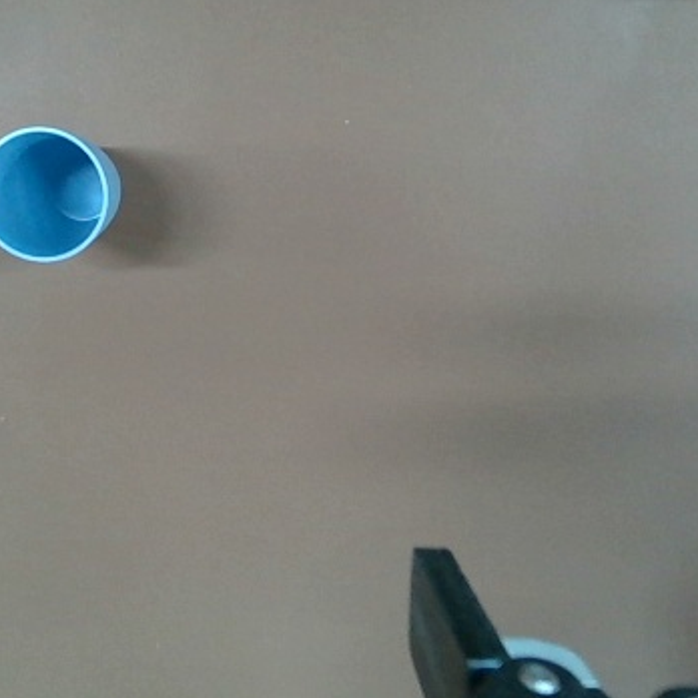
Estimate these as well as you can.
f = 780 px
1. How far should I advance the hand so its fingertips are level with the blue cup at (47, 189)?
~39.7 cm
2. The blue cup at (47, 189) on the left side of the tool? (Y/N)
Y
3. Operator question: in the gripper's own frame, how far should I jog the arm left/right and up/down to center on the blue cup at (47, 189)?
left by 12.3 cm, up by 8.1 cm
